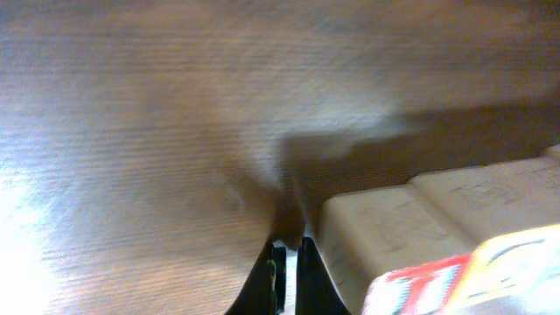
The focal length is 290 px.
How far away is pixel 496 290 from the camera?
84 millimetres

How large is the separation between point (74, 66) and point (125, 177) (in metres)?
0.027

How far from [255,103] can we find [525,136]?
100 mm

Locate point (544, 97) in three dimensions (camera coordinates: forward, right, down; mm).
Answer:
(94, 89, -20)

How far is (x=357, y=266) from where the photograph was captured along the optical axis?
0.235 ft

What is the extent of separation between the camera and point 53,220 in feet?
0.234

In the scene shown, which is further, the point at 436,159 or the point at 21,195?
the point at 436,159

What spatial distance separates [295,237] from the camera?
9.6 centimetres

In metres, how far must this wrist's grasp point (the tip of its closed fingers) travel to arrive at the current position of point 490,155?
0.085

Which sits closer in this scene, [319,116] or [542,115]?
[319,116]

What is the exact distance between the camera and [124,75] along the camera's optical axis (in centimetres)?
6.0

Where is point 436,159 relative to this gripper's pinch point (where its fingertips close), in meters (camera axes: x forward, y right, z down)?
(0.000, 0.054, -0.033)

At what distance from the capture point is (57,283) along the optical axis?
0.265 feet

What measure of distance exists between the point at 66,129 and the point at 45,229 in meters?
0.030

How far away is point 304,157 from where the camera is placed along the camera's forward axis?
0.081m

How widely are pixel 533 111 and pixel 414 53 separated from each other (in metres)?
0.057

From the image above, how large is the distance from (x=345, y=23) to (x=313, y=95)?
0.72 inches

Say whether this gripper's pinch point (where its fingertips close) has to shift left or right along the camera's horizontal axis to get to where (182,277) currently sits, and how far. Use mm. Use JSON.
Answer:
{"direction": "left", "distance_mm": 31}

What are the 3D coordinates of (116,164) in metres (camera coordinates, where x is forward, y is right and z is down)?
(0.068, -0.039, 0.001)

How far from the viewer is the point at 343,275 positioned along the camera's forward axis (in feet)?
0.258

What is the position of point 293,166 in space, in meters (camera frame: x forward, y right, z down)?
(0.082, 0.004, 0.002)

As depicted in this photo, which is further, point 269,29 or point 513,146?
point 513,146

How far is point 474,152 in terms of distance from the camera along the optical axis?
99 mm

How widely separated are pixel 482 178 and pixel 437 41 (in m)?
0.049
